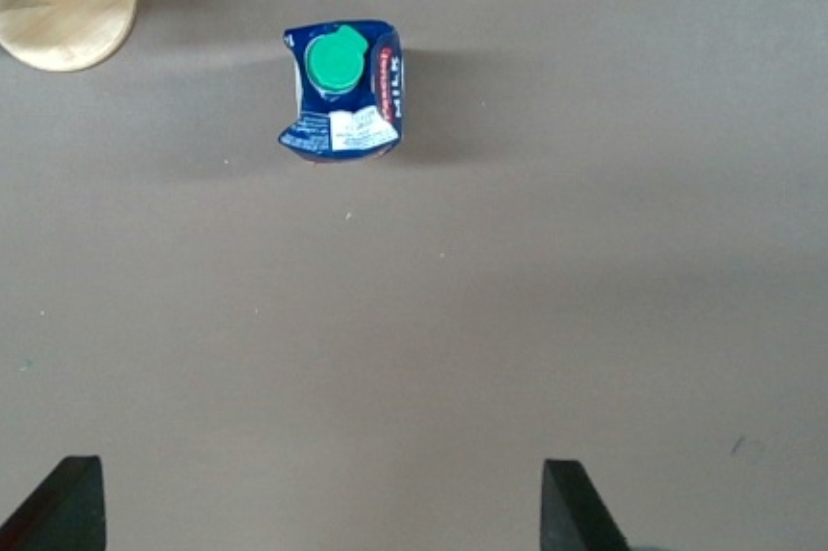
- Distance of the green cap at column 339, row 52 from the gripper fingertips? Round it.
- 29 cm
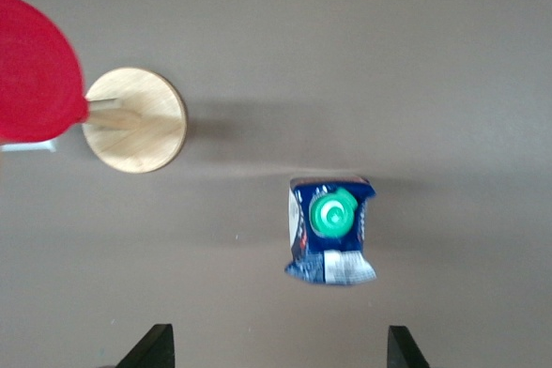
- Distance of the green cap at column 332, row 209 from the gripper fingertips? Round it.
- 12 cm
